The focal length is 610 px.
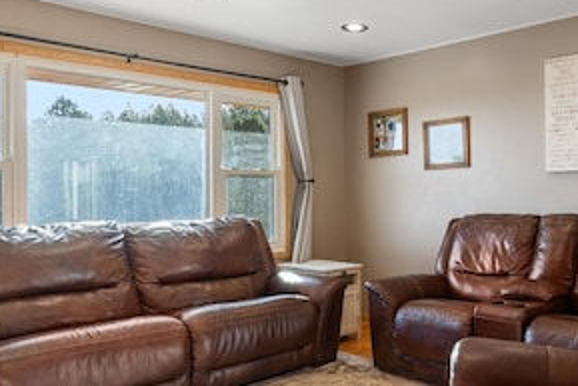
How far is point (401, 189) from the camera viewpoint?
5.08 meters

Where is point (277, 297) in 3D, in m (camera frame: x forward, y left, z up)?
(3.87, 0.04, -0.64)

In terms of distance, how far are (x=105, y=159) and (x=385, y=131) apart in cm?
221

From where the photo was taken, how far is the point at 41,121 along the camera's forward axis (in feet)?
13.5

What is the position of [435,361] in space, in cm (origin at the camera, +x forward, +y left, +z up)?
(342, -85, -96)

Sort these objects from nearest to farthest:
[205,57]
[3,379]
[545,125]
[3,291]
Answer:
[3,379]
[3,291]
[545,125]
[205,57]

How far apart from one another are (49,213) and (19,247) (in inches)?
24.6

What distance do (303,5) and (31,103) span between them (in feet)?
5.75

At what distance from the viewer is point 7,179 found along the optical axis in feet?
13.0

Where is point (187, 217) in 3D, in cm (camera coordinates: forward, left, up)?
(473, 70, -17)

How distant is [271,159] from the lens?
16.9ft

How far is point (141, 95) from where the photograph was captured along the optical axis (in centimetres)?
453

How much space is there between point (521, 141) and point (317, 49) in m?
1.87

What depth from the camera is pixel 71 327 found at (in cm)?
344

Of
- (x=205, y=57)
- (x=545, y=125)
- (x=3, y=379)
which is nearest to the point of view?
(x=3, y=379)

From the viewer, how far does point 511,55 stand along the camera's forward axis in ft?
13.8

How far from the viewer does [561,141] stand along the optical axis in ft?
12.7

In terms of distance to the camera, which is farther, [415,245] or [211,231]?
[415,245]

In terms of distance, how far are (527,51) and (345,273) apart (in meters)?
2.13

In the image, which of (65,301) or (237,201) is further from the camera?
(237,201)

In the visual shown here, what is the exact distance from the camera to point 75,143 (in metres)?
4.24

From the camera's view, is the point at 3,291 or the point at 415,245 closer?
the point at 3,291

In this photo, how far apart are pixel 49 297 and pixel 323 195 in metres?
2.52
